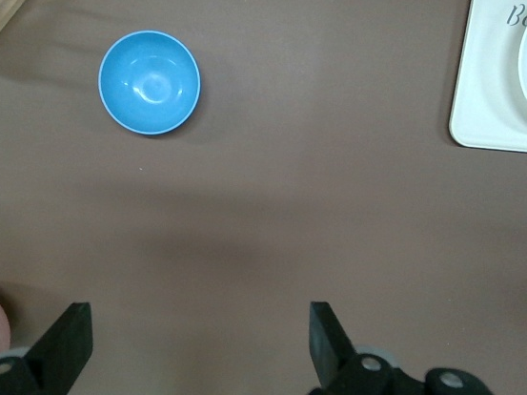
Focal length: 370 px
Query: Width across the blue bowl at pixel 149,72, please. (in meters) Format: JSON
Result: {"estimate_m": 0.133}
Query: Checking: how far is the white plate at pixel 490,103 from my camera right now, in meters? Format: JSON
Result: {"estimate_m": 0.541}
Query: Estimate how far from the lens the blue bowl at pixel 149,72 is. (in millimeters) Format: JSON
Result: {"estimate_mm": 520}
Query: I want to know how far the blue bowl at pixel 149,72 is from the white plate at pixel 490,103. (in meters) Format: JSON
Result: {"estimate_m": 0.501}
